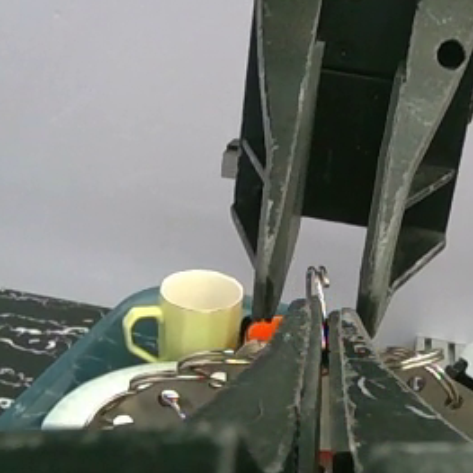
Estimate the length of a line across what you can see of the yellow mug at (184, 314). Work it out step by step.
Physical size ~ 11.5 cm
Edges: (122, 327), (242, 302)
Size in pixels = sqrt((242 - 122)**2 + (327 - 302)**2) = 123 px
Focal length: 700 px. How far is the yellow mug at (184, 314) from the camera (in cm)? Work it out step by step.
Distance from the camera = focal length * physical size / size in pixels = 700 * 11.5 / 123 = 65.4 cm
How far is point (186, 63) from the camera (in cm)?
79.9
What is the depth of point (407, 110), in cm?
18.9
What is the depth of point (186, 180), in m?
0.851
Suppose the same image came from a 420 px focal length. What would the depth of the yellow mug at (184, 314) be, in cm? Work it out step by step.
Distance from the camera = focal length * physical size / size in pixels = 420 * 11.5 / 123 = 39.3 cm
